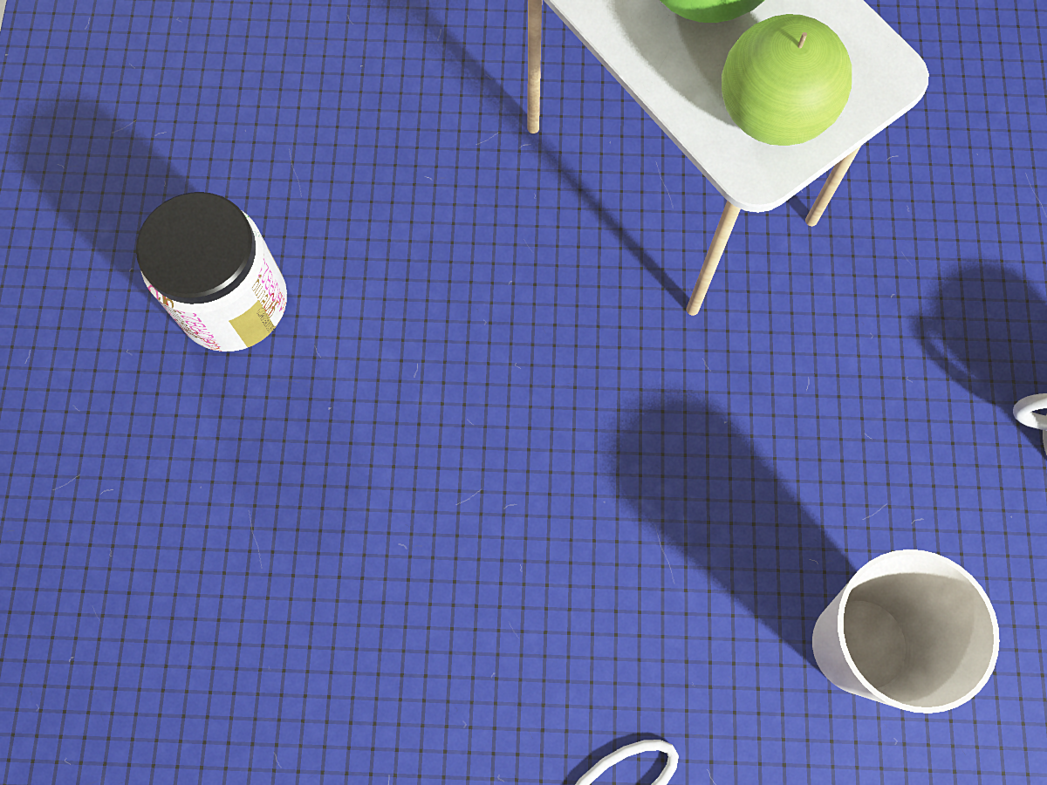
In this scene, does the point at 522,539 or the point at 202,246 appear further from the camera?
the point at 522,539

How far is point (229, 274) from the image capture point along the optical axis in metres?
0.71

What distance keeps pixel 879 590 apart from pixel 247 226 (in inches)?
18.65

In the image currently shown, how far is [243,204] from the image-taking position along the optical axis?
0.84m

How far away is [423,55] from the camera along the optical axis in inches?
34.55

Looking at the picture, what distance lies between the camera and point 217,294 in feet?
2.34

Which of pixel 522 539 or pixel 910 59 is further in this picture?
pixel 522 539

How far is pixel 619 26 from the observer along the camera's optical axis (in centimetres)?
64.8

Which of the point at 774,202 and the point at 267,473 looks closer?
the point at 774,202

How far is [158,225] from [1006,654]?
0.63 m

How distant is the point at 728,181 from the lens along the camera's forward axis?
61.8cm

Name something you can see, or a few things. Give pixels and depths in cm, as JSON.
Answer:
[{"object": "jar", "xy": [211, 270], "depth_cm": 71.2}]

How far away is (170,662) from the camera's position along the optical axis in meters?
0.74

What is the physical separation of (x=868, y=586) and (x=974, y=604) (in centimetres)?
7.5

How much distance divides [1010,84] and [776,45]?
395 millimetres

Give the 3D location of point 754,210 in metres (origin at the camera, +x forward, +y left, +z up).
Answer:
(0.619, -0.129, 0.102)

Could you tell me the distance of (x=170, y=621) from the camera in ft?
2.45

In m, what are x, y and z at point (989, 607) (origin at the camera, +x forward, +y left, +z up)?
(0.636, -0.268, -0.123)
